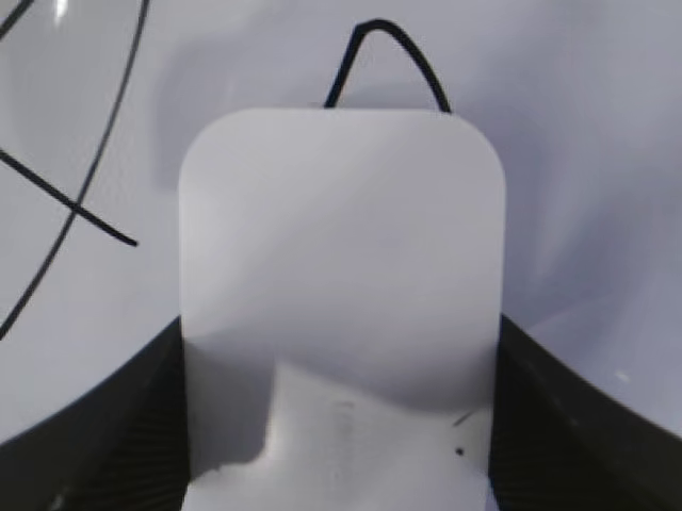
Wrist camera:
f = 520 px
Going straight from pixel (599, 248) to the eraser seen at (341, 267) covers 69 mm.
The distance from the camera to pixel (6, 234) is 129 mm.
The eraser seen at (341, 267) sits 99 mm from the camera.
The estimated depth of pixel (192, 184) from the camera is 98 mm.
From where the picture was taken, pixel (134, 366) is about 91 mm away.
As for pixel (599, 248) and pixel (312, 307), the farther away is pixel (599, 248).
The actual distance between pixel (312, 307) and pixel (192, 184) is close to 32 mm.
